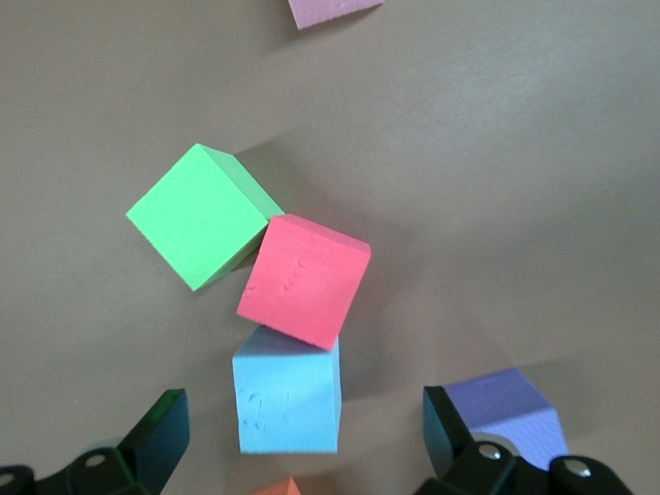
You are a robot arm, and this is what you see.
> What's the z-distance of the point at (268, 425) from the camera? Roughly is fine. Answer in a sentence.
That's 24 cm.
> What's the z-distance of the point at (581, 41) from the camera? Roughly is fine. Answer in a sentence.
That's 25 cm.
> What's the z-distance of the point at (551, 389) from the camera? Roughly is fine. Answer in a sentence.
That's 28 cm.
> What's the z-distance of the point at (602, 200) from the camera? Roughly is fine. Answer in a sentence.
That's 26 cm.
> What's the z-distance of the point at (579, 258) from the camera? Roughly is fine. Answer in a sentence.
That's 27 cm.
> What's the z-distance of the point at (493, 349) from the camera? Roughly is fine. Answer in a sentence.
That's 28 cm.
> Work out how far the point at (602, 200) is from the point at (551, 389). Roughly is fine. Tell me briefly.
About 14 cm apart.
